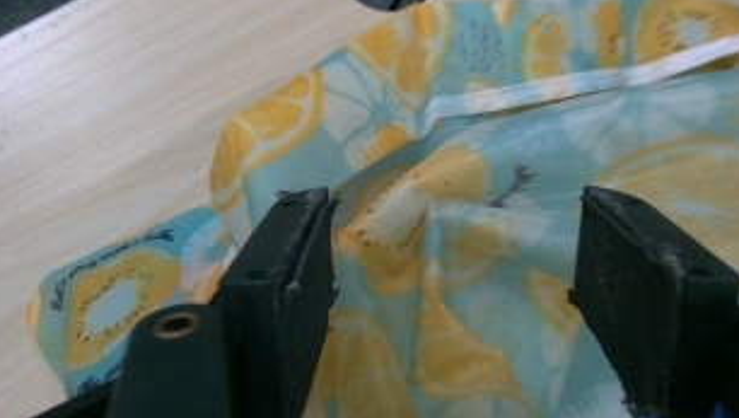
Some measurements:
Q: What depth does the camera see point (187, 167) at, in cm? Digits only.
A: 23.0
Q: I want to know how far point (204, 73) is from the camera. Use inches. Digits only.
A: 9.7
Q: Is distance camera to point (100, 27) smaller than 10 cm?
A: No
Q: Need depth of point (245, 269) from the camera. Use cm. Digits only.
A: 7.8
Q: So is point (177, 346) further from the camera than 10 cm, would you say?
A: No
